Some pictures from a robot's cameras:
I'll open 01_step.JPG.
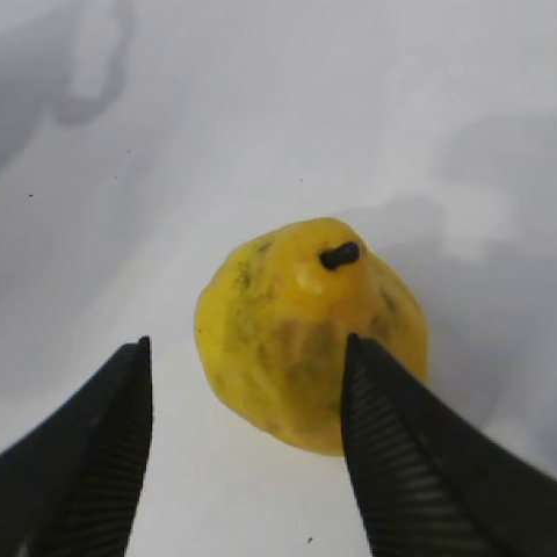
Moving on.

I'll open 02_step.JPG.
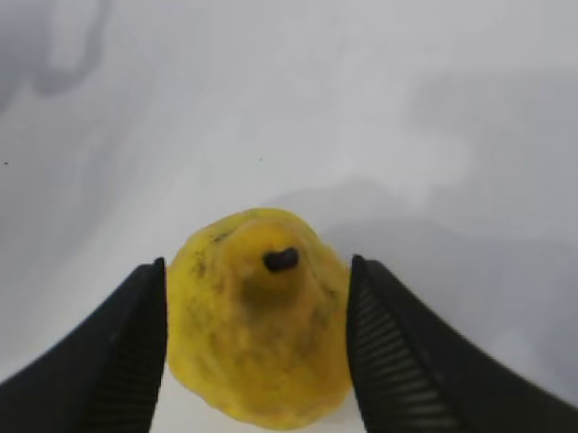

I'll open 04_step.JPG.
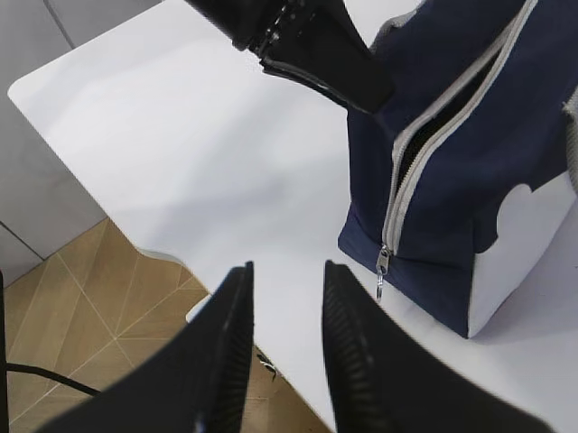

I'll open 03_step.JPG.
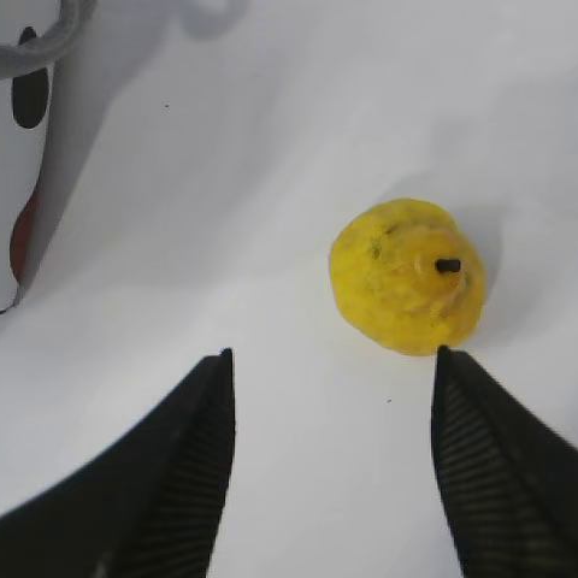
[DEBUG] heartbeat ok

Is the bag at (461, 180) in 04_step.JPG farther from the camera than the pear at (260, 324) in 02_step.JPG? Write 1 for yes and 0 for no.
1

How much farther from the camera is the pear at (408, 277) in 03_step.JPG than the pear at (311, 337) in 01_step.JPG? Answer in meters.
0.116 meters

